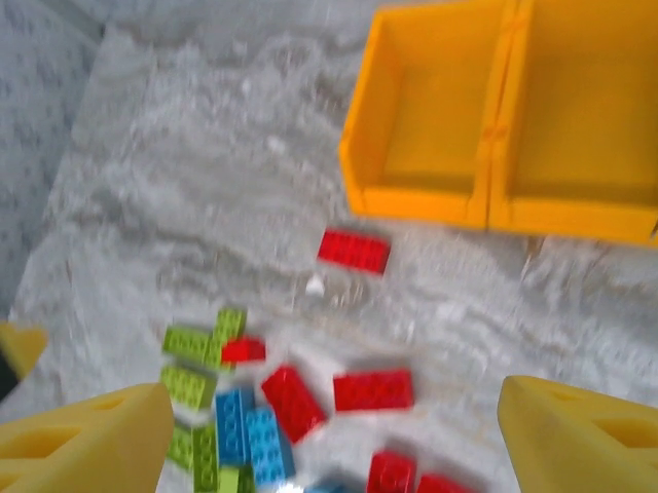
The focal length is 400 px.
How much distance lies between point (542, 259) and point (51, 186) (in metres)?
0.796

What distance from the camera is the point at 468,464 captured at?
0.307 metres

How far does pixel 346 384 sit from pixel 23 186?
67.5 centimetres

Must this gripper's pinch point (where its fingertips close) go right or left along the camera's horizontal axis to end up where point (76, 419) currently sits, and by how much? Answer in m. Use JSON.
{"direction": "left", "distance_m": 0.047}

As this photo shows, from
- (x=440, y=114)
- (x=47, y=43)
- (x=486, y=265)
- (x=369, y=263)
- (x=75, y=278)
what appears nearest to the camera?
(x=486, y=265)

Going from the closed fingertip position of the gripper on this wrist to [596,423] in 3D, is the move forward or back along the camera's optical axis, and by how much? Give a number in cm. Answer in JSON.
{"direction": "back", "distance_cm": 2.5}

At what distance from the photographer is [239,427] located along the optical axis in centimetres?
37.7

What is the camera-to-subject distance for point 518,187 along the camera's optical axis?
0.340 meters

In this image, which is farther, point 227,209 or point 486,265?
point 227,209

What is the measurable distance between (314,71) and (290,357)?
329 millimetres

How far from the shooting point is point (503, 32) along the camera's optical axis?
29.9 cm

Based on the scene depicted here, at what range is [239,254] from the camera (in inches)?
17.88

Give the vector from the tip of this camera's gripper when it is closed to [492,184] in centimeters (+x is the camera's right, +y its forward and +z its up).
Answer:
(11.8, 19.9, 8.1)

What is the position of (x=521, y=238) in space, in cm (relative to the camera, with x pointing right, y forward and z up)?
(15.8, 33.1, 0.7)

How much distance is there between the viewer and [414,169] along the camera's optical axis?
1.263 ft

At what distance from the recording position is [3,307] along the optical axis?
0.645 m

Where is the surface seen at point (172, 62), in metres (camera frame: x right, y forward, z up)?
(-0.239, 0.602, 0.280)

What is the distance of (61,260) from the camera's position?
1.959 ft

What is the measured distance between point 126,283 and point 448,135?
1.418 ft

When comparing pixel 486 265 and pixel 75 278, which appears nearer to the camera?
pixel 486 265

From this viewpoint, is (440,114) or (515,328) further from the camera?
(440,114)

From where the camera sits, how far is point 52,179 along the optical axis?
72.4cm

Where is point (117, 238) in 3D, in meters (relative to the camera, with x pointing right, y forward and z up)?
(-0.294, 0.552, 0.011)

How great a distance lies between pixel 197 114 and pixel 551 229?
45.8 centimetres

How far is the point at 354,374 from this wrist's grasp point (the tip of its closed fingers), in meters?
0.256

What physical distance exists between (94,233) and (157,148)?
0.157 meters

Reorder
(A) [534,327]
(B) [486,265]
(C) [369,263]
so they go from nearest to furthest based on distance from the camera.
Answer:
(A) [534,327], (B) [486,265], (C) [369,263]
